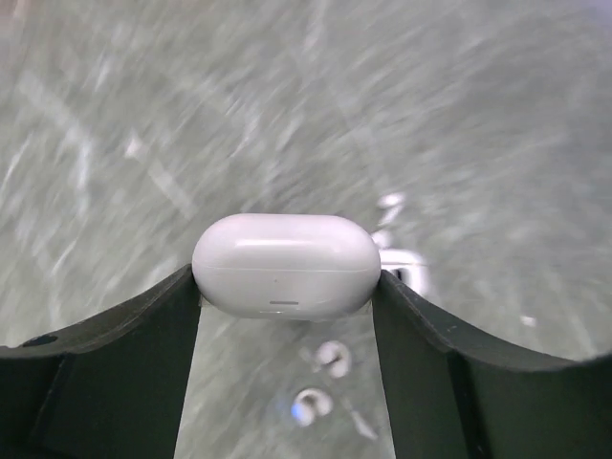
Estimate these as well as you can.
Distance from camera to point [258, 171]: does it exceed 20 centimeters? Reply YES or NO.
YES

distance camera point [411, 332]
(in centimeters)
9.6

What's the distance to point [77, 410] from the camera position? (in centimeters)
6.8

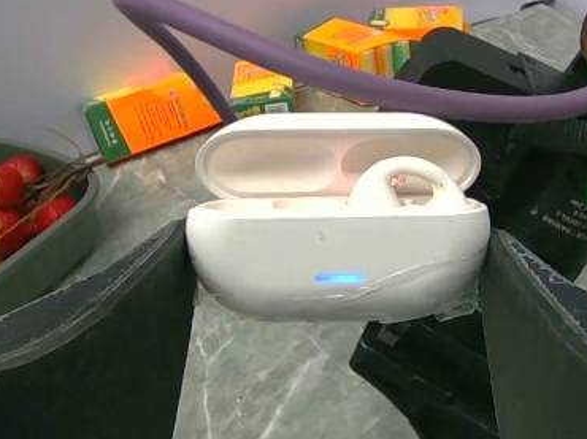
Distance from camera to point [379, 301]: does it exceed 30 centimeters? Reply YES or NO.
NO

distance camera point [283, 368]
(in centimeters)
47.4

What's the distance to point [232, 65] from the camera position? (in centimeters)
81.3

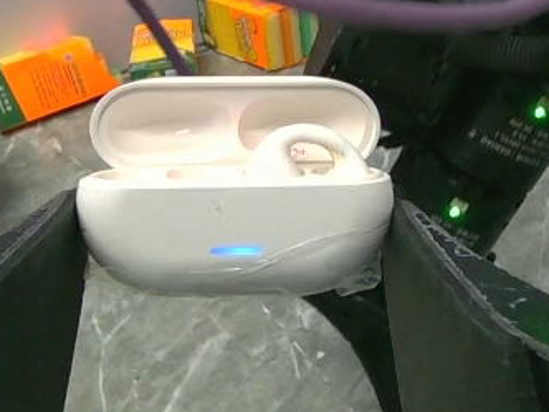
Distance from camera to point [525, 214]: does it exceed 30 centimeters? Reply YES or NO.
YES

distance camera point [164, 197]
(in centimeters)
12.9

What's the distance to point [12, 313] from the camera position? (in centimeters)
9.9

